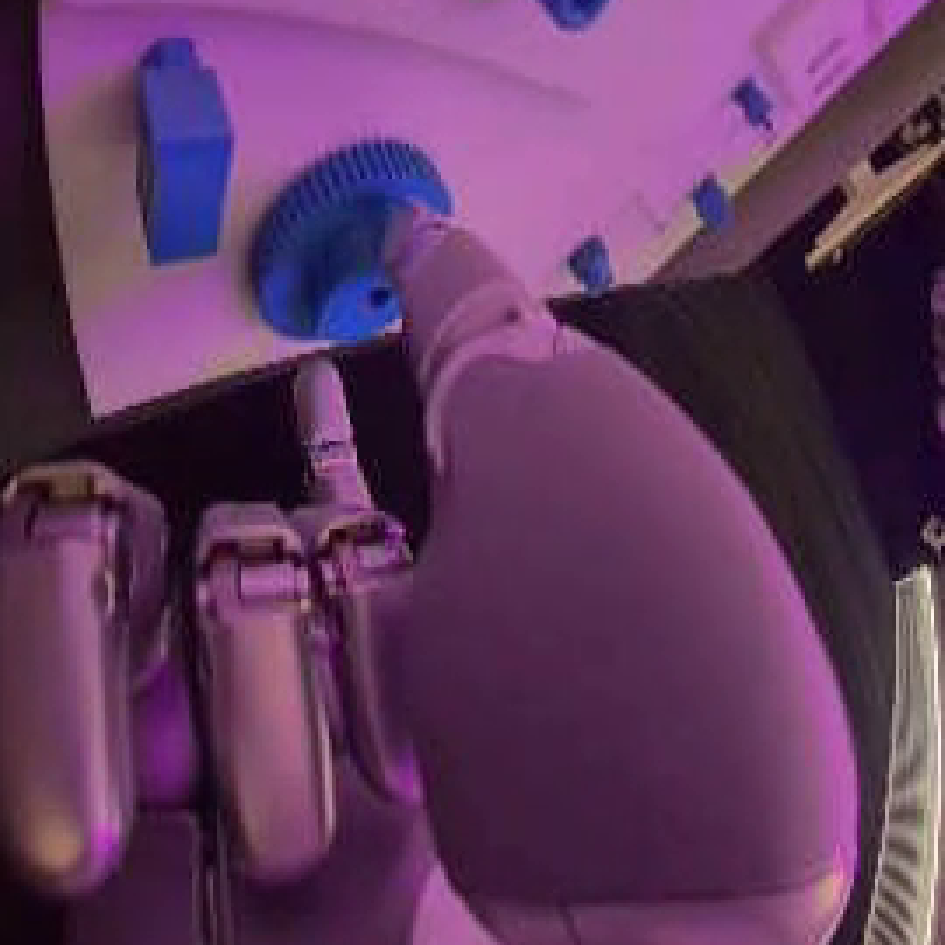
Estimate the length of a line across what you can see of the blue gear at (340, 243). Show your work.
Physical size: about 5.2 cm
Edge pixels: (294, 336), (391, 142)
Size in the image = sqrt((391 - 294)^2 + (336 - 142)^2) = 217 px
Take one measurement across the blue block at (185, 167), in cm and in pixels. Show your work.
Physical size: about 3.2 cm
Edge pixels: (180, 39), (189, 259)
Size in the image = sqrt((189 - 180)^2 + (259 - 39)^2) = 220 px
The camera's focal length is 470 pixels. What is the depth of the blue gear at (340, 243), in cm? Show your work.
Depth = focal length * physical size / size in the image = 470 * 5.2 / 217 = 11.3 cm
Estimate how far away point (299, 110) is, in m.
0.087
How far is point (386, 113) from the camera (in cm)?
10.1
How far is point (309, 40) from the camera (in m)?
0.074
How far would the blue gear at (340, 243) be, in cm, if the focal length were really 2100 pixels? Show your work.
Depth = focal length * physical size / size in the image = 2100 * 5.2 / 217 = 50.3 cm
